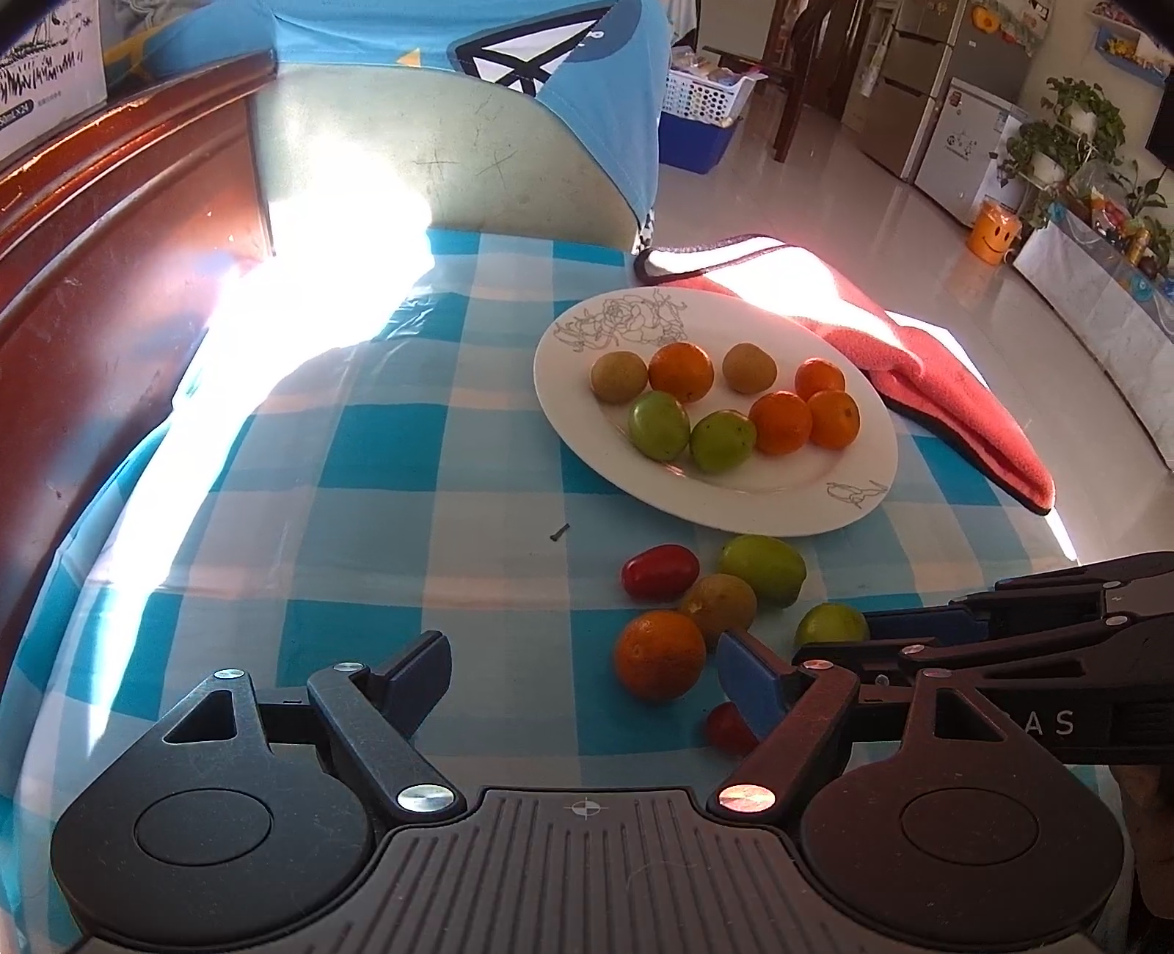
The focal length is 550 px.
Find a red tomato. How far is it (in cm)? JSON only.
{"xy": [660, 570], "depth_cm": 20.8}
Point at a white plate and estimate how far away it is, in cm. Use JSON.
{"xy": [734, 508], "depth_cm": 23.5}
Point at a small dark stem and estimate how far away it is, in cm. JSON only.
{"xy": [561, 531], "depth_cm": 23.3}
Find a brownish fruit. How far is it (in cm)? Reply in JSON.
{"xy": [719, 603], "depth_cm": 19.4}
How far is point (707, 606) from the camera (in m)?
0.194
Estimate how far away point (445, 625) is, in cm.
20.1
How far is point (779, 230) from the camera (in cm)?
135.3
